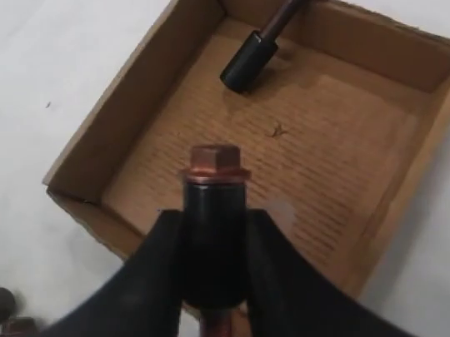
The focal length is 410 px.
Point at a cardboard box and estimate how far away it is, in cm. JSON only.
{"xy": [137, 86], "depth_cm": 23.9}
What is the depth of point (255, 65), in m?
0.226
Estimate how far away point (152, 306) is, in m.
0.071
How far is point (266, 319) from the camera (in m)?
0.087
